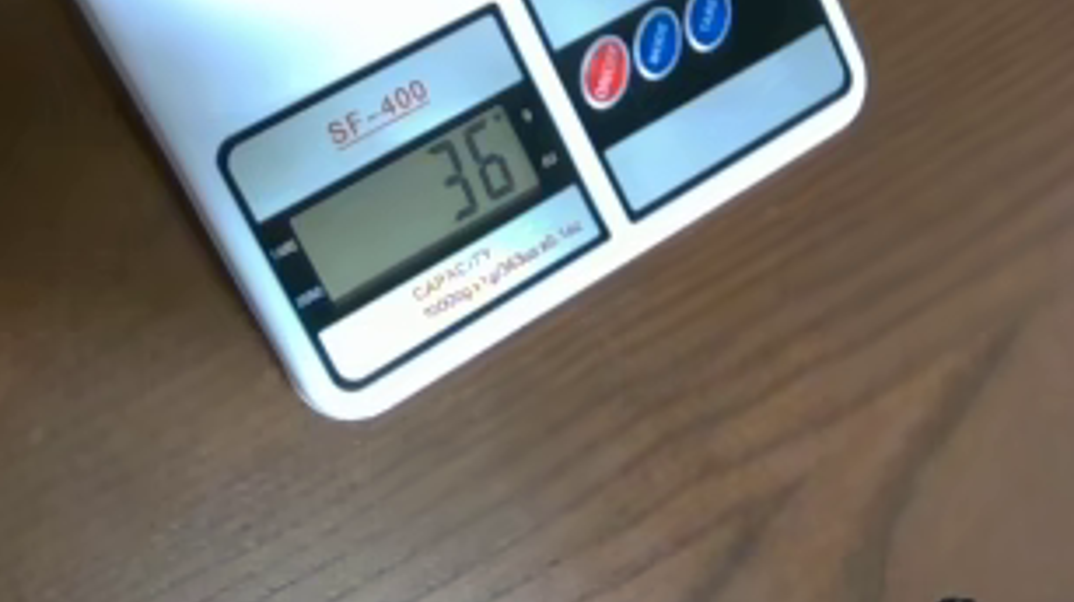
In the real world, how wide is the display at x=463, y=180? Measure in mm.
18 millimetres

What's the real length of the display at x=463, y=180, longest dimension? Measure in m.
0.049 metres

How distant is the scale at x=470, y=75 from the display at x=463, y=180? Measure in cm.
2.2 centimetres

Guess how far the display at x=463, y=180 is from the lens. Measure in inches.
9.1 inches

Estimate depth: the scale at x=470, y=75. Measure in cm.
23.2 centimetres

